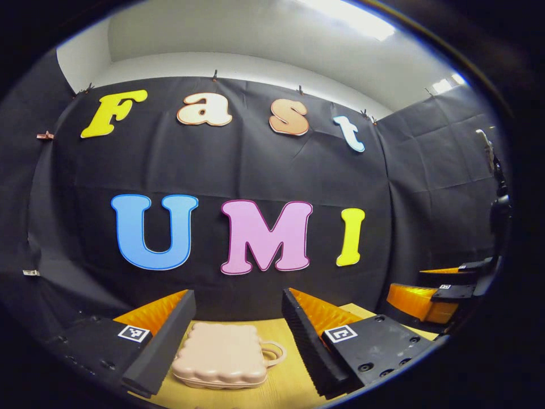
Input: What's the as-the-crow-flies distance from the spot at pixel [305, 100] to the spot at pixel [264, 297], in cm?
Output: 104.3
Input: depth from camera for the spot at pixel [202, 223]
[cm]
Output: 54.6
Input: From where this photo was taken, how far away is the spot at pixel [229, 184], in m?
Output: 0.594
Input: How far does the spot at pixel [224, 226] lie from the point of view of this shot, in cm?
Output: 56.9
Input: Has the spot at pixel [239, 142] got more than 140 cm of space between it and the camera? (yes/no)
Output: no
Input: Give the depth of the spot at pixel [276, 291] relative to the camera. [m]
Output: 0.602
